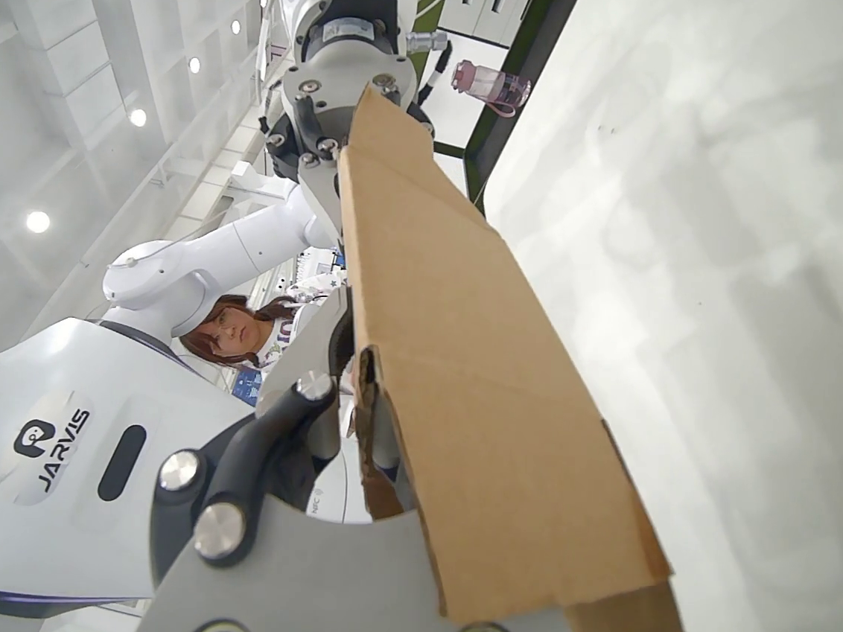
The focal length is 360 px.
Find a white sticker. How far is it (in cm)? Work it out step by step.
Position in the image: (42, 448)
Endpoints: (12, 500), (70, 391)
Span in pixels = sqrt((70 - 12)^2 + (500 - 391)^2) = 123 px
True span: about 9.9 cm
Depth = focal length * true span / span in pixels = 360 * 9.9 / 123 = 29.0 cm
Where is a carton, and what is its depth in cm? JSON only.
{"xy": [531, 511], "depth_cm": 6.2}
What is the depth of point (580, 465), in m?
0.074
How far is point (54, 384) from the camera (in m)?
0.337
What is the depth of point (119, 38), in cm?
422.8
